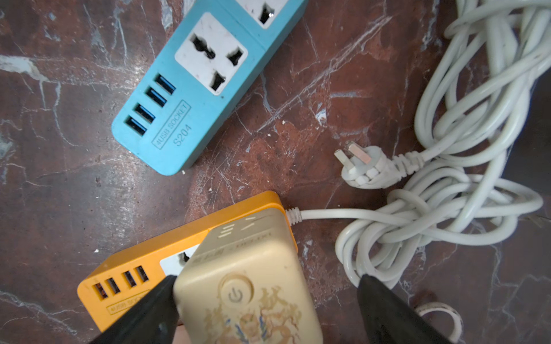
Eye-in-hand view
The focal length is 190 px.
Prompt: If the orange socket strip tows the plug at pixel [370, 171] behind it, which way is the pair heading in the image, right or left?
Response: left

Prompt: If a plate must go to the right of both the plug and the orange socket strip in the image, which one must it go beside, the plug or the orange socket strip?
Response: the plug

